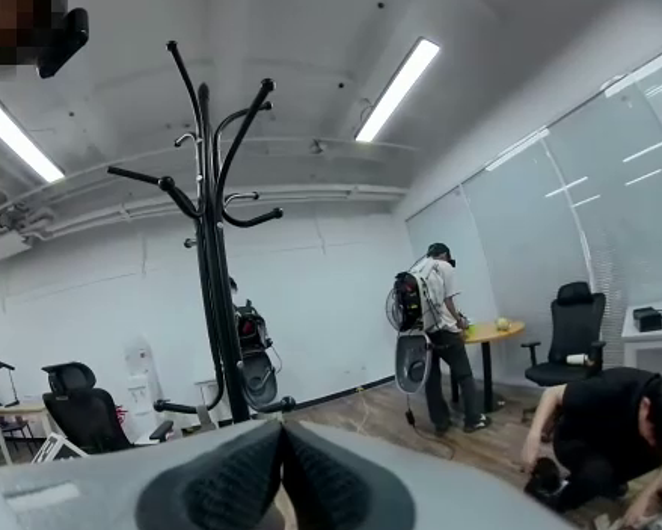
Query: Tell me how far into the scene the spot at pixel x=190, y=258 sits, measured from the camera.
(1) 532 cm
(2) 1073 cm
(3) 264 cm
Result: (3)
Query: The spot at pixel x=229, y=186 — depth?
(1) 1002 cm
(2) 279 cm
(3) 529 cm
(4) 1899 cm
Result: (2)
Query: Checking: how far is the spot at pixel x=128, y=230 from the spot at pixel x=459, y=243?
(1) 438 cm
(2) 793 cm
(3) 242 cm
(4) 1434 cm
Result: (1)
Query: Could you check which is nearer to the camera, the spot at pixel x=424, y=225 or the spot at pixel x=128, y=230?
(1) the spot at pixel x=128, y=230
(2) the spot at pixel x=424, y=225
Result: (1)
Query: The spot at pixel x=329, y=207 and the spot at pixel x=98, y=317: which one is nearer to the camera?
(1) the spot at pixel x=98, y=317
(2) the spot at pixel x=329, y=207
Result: (1)
